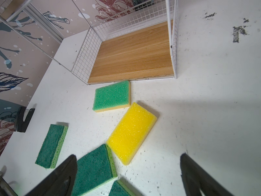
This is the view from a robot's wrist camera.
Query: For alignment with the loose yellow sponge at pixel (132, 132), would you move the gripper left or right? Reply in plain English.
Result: The side of the gripper that the loose yellow sponge at pixel (132, 132) is on is the right.
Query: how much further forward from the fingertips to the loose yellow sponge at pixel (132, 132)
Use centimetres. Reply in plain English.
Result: Ignoring sideways offset, the loose yellow sponge at pixel (132, 132) is ahead of the fingertips along the gripper's pointing direction by 12.3 cm.
